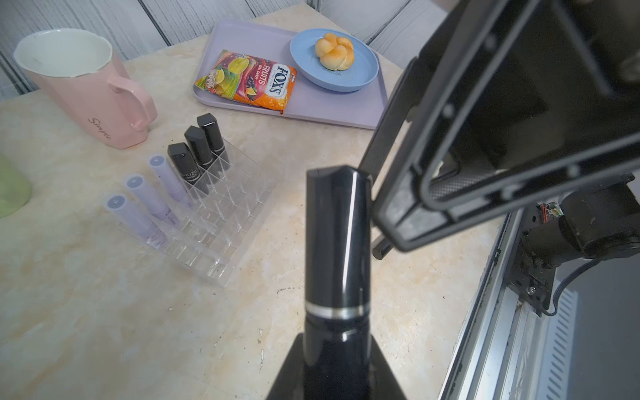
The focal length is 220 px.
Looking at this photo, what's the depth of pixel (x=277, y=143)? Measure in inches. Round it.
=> 15 in
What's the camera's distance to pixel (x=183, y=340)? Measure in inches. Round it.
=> 9 in
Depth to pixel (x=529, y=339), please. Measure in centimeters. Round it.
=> 31 cm
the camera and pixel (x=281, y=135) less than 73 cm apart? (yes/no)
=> yes
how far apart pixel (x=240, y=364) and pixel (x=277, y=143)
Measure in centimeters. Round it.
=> 30 cm
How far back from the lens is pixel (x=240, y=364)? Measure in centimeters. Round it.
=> 24 cm
